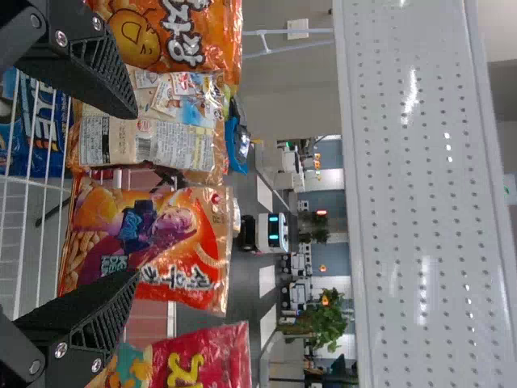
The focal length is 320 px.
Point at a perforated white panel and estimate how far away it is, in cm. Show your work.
Location: (420, 194)
Endpoints: (347, 199), (502, 188)
Size in the image = √((502 - 347)² + (199 - 188)²) = 155 px
Actual size ≈ 18.5 cm
Distance from the camera = focal length × actual size / size in the image = 320 × 18.5 / 155 = 38.2 cm
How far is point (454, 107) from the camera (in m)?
0.409
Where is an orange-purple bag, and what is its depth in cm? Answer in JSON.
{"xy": [145, 242], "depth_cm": 37.0}
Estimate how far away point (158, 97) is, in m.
0.412
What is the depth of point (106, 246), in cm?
36.5
